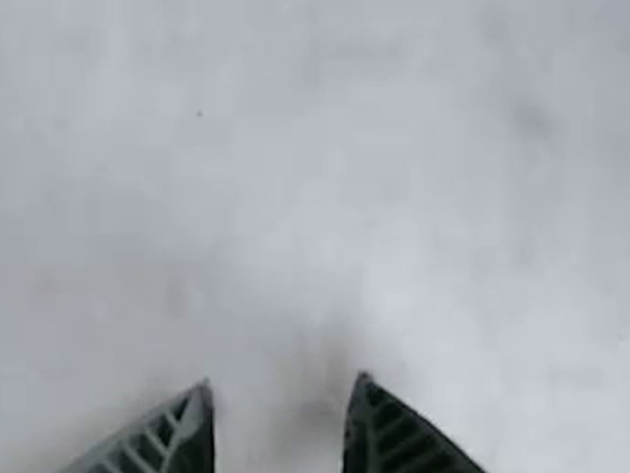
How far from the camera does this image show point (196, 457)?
11.5 centimetres

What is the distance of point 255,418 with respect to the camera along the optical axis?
0.468 ft

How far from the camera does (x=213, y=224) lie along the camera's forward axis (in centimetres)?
14.1

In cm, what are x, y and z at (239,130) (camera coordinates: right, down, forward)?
(-1.3, -1.8, 13.9)

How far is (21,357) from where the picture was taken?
146 millimetres

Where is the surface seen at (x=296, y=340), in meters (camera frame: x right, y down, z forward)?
(-0.003, 0.018, 0.141)

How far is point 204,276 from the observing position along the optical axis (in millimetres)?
142

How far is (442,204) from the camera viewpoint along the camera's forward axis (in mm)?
137

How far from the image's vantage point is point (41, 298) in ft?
0.475

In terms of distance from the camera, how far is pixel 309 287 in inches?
5.52

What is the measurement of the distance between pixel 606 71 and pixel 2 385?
11.5cm

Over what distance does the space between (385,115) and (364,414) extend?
0.158 ft

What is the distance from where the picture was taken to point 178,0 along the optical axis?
13.9 centimetres

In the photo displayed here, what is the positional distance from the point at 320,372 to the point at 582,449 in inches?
1.74

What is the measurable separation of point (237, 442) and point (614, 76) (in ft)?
0.279

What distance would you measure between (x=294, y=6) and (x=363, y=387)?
0.205 feet

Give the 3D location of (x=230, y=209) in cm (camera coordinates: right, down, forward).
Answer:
(-1.4, -0.5, 14.1)

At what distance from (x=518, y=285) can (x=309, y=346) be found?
36 millimetres
